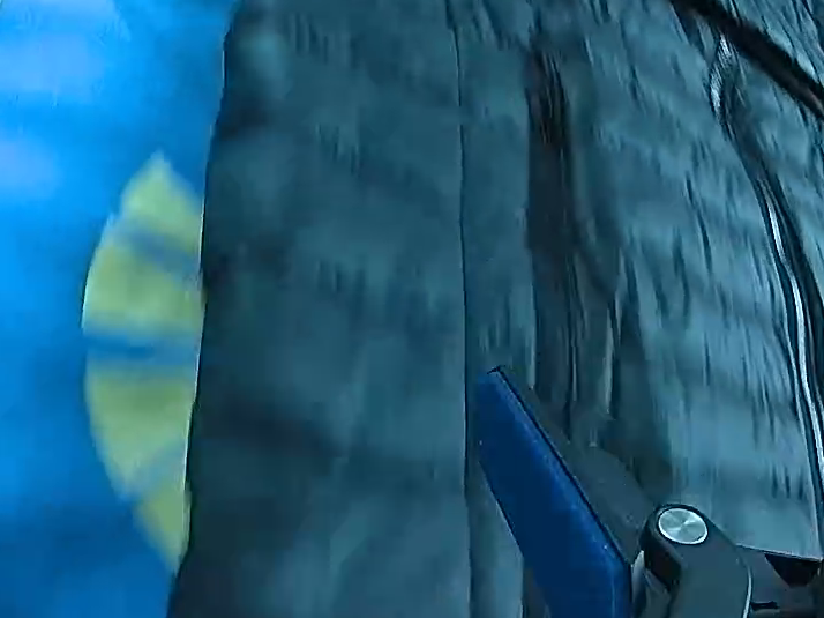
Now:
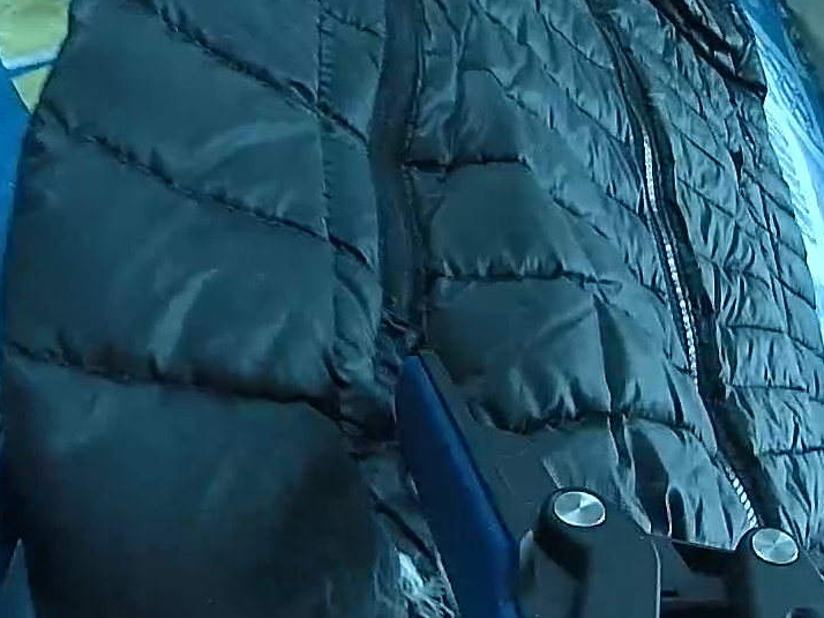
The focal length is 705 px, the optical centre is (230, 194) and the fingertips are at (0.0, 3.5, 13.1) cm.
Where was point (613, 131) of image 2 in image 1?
[767, 314]
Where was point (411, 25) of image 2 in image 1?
[558, 321]
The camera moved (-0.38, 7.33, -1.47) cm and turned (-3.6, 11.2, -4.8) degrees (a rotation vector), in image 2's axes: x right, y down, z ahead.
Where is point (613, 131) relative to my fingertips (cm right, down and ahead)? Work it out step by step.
Match in image 1: (767, 314)
Lens distortion: too large to triangulate
Depth by eye: about 25.9 cm
Right of the camera: about 15.8 cm
Down from the camera: about -2.6 cm
From the fingertips = (right, down, depth) - fingertips = (15.8, -2.6, 25.9) - (0.0, 3.5, 13.1) = (15.8, -6.1, 12.8) cm
Between the fingers? no
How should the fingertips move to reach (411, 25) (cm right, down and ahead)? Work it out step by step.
Match in image 1: (558, 321)
Lens distortion: noticeable, but triangulation still works here
Corrected for the turn = (558, 321) rotated by (3.6, -11.2, 4.8) degrees = (391, 288)
Shift in y = 288 - 25 = 263 px
Pixels from centre = 288 - 194 = 94 px
Depth = (focal length * move down - pixels from centre * move ahead) / shift = (705 * 7.33 - 94 * (-1.47)) / 263 = (5167.65 - (-138.18)) / 263 = 5305.83 / 263 = 20.2 cm
Right of the camera: about 5.4 cm
Down from the camera: about -5.0 cm
From the fingertips = (right, down, depth) - fingertips = (5.4, -5.0, 20.2) - (0.0, 3.5, 13.1) = (5.4, -8.5, 7.1) cm
Between the fingers? no
